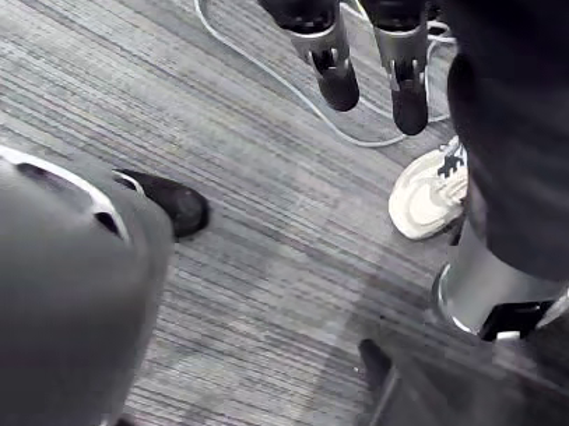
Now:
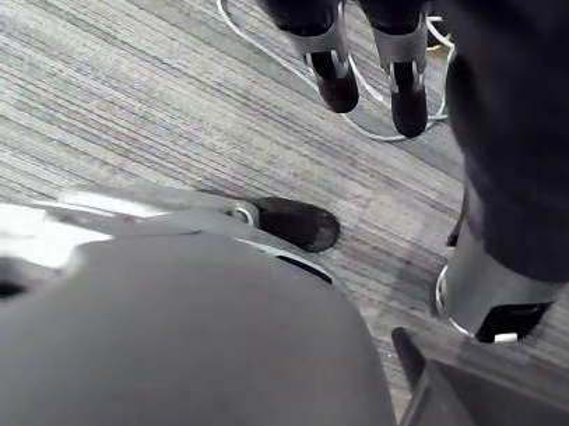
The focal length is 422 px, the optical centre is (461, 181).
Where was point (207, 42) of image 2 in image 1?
[173, 31]
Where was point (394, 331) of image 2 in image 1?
[363, 342]
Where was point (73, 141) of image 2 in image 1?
[18, 127]
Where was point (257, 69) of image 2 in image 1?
[225, 61]
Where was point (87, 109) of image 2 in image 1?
[35, 94]
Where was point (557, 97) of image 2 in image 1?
on the gripper
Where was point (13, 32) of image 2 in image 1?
out of view
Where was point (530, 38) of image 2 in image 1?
on the gripper
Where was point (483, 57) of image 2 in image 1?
on the gripper
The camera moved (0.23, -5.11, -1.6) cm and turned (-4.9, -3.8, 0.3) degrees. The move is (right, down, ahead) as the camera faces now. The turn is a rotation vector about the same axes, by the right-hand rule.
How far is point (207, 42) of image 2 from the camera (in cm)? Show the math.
In image 1: (173, 31)
Lens distortion: small
Corrected for the turn = (173, 31) rotated by (4.9, 3.8, -0.3) degrees = (203, -2)
Shift in y = -2 - 42 = -44 px
Pixels from centre = -2 - 181 = -183 px
Depth = (focal length * move down - pixels from centre * move ahead) / shift = (422 * (-5.11) - (-183) * (-1.6)) / (-44) = (-2156.42 - 292.8) / (-44) = -2449.22 / (-44) = 55.7 cm
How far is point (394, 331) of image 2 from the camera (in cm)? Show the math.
In image 1: (363, 342)
Lens distortion: small
Corrected for the turn = (363, 342) rotated by (4.9, 3.8, -0.3) degrees = (395, 301)
Shift in y = 301 - 331 = -30 px
Pixels from centre = 301 - 181 = 120 px
Depth = (focal length * move down - pixels from centre * move ahead) / shift = (422 * (-5.11) - 120 * (-1.6)) / (-30) = (-2156.42 - (-192)) / (-30) = -1964.42 / (-30) = 65.5 cm
